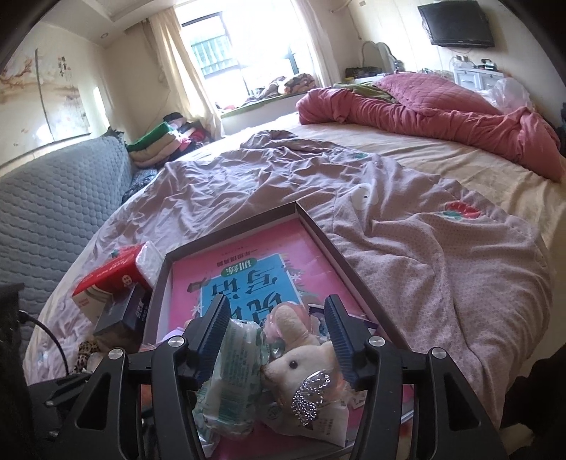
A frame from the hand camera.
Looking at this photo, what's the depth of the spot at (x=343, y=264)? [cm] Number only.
20.9
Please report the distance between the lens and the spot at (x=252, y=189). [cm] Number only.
52.7
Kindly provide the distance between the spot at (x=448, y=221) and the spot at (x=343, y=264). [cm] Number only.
14.9
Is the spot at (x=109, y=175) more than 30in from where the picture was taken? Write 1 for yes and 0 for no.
1
